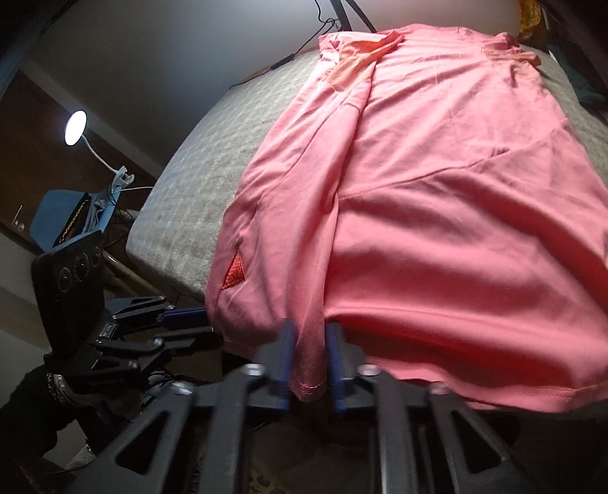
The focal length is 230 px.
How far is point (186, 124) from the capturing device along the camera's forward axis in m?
0.865

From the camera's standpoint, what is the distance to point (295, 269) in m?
0.133

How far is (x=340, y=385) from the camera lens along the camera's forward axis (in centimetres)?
7.2

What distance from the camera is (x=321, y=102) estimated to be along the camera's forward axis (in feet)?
0.706

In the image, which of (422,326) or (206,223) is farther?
(206,223)

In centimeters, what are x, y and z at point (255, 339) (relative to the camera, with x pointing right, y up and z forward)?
(-3.3, -4.9, 14.4)

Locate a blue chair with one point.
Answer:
(52, 214)

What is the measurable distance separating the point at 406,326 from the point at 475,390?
51mm

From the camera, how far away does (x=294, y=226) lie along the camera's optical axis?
14.6 centimetres

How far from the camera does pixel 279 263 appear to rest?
0.141 m

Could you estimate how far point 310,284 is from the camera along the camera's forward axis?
130mm

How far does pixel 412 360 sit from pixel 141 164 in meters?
1.792

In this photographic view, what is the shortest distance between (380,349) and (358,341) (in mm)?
13

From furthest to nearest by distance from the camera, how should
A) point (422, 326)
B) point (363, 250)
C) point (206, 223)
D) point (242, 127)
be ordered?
point (242, 127), point (206, 223), point (363, 250), point (422, 326)

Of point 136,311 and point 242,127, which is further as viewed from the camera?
point 242,127

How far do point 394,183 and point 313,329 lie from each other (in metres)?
0.101

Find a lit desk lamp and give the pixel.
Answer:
(75, 127)

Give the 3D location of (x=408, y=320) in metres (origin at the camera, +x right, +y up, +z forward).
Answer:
(0.048, -0.026, 0.101)

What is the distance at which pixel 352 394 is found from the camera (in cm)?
7.0
